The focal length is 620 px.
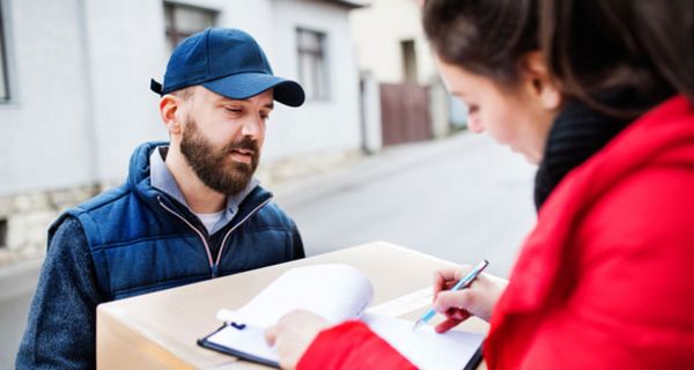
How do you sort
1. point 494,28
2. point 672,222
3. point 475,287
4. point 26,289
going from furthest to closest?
point 26,289, point 475,287, point 494,28, point 672,222

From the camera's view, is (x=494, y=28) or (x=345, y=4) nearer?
(x=494, y=28)

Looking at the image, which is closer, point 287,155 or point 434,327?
point 434,327

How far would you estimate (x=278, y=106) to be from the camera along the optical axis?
324 inches

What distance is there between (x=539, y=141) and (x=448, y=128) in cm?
1489

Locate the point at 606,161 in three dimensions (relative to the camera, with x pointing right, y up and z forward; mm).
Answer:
(215, 20, 512)

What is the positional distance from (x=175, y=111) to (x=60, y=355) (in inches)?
23.1

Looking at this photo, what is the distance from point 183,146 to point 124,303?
578 millimetres

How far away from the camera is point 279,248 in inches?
59.1

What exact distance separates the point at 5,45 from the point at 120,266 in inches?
162

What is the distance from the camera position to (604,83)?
0.54m

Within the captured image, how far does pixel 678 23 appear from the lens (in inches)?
19.7

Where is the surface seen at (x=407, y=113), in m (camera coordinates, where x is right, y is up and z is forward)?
(1.33, 1.55, 13.52)

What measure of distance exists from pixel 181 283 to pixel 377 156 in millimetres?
10067

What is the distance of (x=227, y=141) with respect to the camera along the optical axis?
1.42m

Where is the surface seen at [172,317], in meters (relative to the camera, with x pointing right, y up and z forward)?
(-0.25, -0.19, 0.88)

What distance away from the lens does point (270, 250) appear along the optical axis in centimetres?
148

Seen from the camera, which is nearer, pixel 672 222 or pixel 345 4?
pixel 672 222

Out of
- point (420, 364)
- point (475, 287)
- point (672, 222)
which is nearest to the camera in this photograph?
point (672, 222)

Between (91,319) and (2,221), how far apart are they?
402cm

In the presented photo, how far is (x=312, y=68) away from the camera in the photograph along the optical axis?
30.9 ft

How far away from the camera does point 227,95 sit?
134cm

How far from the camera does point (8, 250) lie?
4.48m
